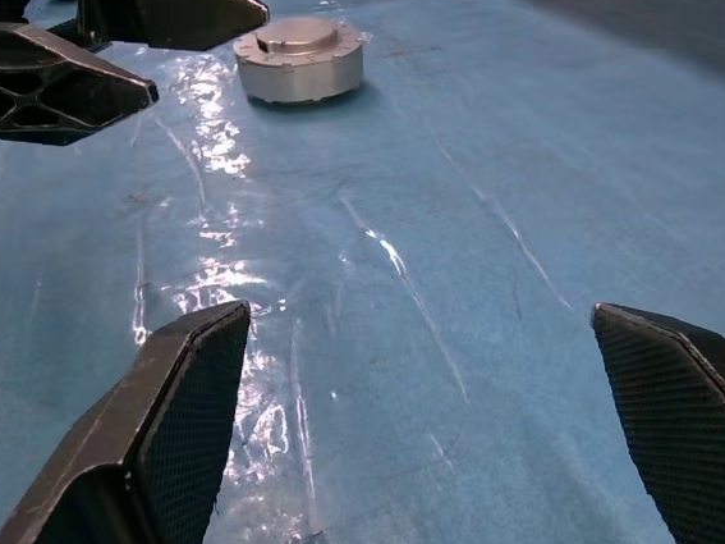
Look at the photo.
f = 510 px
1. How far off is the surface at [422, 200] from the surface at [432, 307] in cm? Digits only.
7.8
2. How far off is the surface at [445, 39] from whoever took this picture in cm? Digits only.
46.2
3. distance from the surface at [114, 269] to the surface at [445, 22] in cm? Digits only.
41.6
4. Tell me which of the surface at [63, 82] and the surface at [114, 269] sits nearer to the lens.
surface at [63, 82]
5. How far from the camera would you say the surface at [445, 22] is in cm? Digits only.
50.0
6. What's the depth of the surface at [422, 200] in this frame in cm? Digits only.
26.0
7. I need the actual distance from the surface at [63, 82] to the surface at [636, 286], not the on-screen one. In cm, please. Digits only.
20.9
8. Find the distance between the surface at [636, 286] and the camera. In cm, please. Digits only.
20.5
